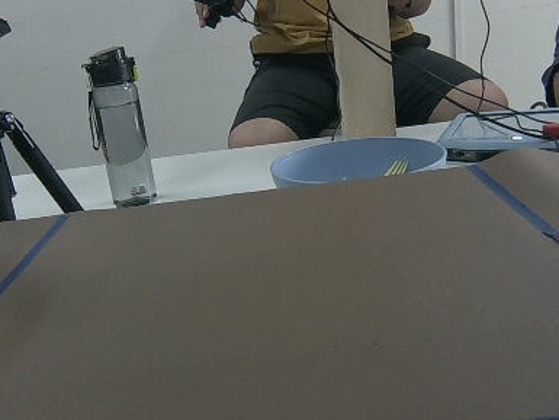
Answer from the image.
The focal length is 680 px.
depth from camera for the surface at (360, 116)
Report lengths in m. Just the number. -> 1.236
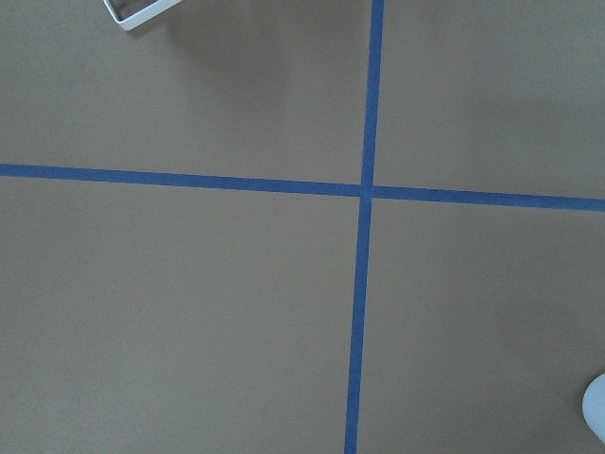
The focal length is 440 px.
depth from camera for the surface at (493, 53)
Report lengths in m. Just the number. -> 0.352
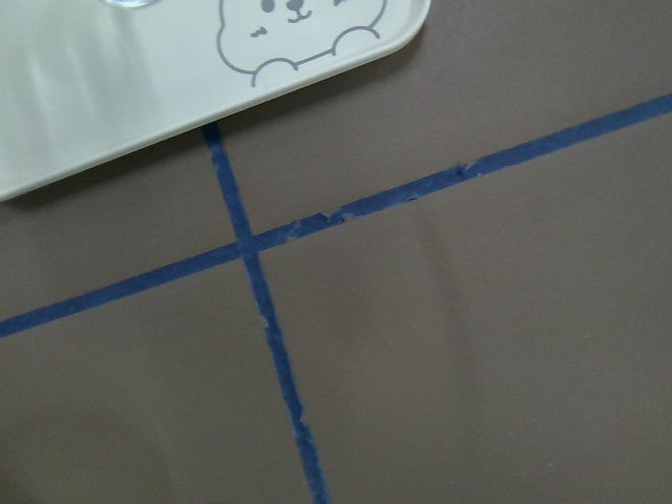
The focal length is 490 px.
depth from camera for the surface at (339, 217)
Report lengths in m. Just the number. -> 0.280
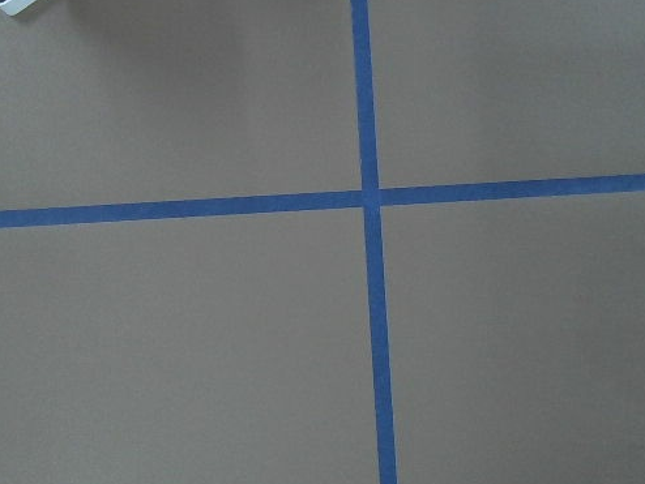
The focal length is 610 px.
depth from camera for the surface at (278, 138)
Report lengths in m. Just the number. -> 0.354
